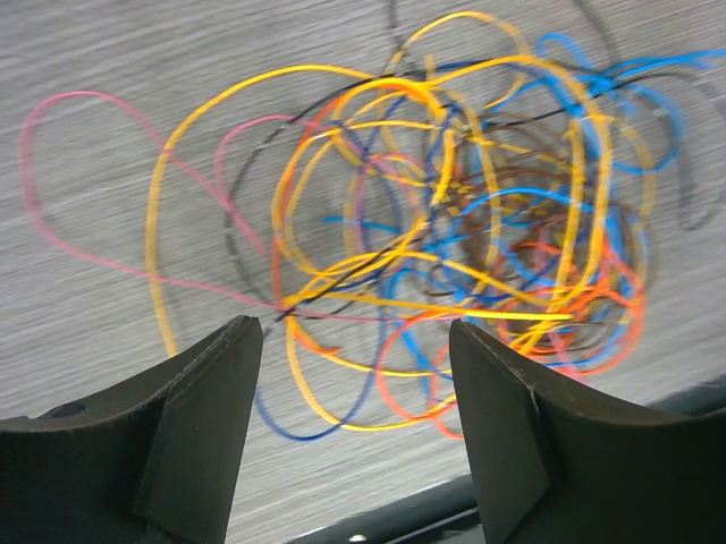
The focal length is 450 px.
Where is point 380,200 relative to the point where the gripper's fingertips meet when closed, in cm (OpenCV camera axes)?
(1.2, -5.6, 8.0)

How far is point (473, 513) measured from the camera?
0.297 metres

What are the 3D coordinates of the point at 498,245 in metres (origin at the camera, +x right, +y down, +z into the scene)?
(0.074, -0.016, 0.244)

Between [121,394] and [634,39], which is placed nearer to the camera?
[121,394]

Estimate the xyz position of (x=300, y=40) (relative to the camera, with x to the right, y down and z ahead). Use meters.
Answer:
(-0.030, -0.109, 0.206)

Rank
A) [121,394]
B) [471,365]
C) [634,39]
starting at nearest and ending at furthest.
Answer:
1. [121,394]
2. [471,365]
3. [634,39]

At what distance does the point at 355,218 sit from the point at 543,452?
170mm

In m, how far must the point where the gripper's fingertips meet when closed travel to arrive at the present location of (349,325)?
0.094

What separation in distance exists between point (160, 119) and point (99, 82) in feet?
0.095

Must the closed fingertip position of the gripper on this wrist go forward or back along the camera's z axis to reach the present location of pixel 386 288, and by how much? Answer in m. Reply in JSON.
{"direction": "forward", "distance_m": 0.091}

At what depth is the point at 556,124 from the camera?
0.774ft

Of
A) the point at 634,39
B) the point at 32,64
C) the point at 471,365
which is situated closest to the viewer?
the point at 471,365

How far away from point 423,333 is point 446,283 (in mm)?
31

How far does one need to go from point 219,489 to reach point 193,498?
0.018 m

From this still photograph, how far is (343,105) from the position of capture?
0.215m

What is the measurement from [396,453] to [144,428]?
22.1cm

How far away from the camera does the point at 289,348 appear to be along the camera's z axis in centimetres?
23.9

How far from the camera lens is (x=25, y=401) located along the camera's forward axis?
22.2 centimetres

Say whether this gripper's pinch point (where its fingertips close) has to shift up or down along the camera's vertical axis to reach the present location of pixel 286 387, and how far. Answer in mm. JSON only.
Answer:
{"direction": "down", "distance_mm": 44}

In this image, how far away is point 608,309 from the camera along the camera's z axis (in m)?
0.265

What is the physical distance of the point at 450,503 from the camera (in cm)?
29.0

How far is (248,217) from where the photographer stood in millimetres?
220

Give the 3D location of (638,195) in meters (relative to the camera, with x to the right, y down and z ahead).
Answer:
(0.158, -0.046, 0.255)

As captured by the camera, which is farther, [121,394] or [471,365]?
[471,365]

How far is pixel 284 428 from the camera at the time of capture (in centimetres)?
25.0

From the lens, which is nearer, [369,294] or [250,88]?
[250,88]
